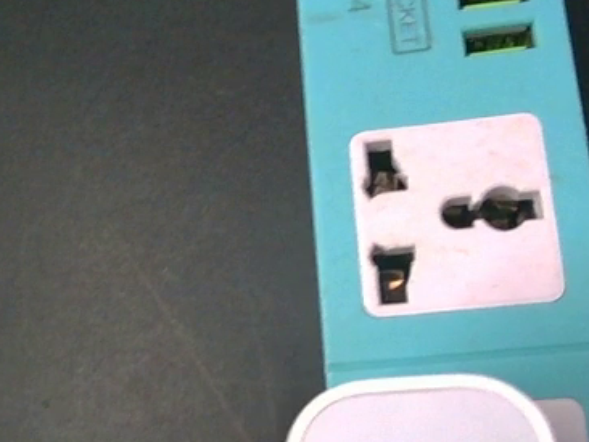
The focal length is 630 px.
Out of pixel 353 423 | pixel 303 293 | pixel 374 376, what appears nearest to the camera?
pixel 353 423

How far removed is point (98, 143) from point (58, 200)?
0.017m

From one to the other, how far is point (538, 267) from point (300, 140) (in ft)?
0.215

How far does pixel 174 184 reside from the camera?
152mm

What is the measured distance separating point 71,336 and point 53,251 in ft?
0.070

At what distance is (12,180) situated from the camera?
0.159 m

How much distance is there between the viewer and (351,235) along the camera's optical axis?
0.363 ft

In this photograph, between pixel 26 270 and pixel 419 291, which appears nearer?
pixel 419 291

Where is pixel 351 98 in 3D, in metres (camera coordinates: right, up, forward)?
(0.011, 0.022, 0.117)

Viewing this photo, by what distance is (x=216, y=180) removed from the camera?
0.493 ft

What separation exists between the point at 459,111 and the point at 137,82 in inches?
3.31

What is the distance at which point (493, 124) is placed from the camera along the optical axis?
0.112 metres

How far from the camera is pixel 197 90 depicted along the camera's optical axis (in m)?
0.157

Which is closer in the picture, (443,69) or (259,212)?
(443,69)

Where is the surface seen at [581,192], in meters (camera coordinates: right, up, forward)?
(0.049, 0.005, 0.106)

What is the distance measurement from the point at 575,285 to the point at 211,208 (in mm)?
82

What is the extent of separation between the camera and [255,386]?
13.6 cm

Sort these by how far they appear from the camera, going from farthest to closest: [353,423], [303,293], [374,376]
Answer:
[303,293] → [374,376] → [353,423]

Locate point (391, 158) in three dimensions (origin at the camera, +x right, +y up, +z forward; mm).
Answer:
(18, 11, 115)

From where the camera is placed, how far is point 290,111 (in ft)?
0.497

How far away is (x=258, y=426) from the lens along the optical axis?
13.3 cm
